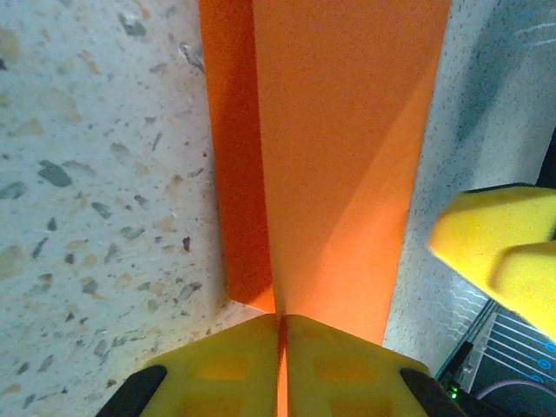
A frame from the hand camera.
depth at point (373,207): 0.127 metres
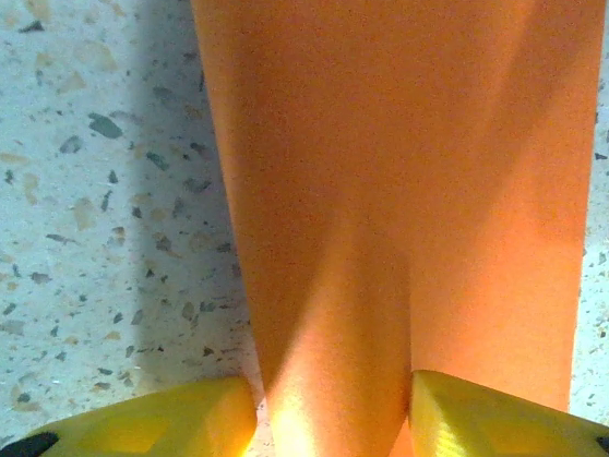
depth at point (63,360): 0.077 metres
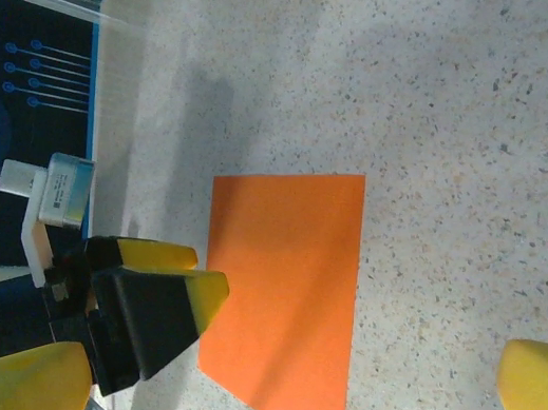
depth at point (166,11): 0.537 metres
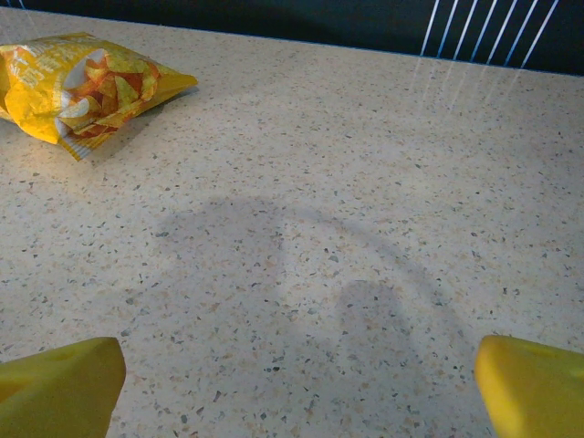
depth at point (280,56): 0.367 metres
